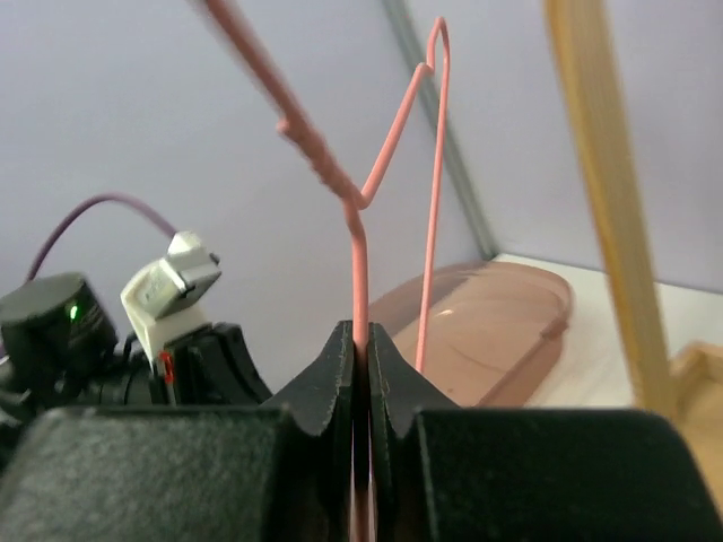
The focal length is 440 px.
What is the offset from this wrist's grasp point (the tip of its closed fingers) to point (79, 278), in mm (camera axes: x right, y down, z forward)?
(-200, -18, 160)

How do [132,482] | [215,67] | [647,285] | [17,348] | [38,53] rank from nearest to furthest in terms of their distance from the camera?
[132,482] → [17,348] → [647,285] → [38,53] → [215,67]

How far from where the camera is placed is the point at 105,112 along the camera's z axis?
0.664 m

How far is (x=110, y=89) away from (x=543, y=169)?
72.5 cm

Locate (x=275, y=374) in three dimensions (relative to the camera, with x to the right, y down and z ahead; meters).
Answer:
(-0.182, 0.197, 0.884)

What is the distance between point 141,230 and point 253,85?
1.018 ft

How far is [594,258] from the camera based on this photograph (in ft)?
2.682

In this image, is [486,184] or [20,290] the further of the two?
[486,184]

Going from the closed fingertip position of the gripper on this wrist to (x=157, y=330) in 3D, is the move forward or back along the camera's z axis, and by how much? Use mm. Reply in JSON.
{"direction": "forward", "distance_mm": 134}

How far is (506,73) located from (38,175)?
747 mm

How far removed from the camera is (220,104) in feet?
2.425

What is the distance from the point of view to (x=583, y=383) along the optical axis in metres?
0.626

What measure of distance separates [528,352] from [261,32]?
66.7cm

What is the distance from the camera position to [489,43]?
728 mm

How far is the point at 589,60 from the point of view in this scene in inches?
13.01

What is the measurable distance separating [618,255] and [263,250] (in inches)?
23.57

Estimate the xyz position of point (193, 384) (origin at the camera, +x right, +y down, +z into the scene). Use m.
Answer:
(-0.113, 0.072, 0.290)

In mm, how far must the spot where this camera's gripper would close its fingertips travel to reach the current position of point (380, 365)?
46

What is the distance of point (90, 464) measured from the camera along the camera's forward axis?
1.24 inches

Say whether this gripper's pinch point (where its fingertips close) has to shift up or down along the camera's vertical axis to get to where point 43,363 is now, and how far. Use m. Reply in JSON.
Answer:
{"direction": "down", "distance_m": 0.039}

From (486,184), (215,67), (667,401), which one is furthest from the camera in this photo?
(486,184)

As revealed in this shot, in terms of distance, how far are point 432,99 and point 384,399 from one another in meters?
0.913

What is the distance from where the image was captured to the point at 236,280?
0.811 metres

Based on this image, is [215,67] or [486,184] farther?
[486,184]

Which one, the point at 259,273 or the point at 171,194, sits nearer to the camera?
the point at 171,194

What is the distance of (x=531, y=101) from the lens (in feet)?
2.385

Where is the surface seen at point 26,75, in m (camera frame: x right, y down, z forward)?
(-0.474, -0.281, 0.611)
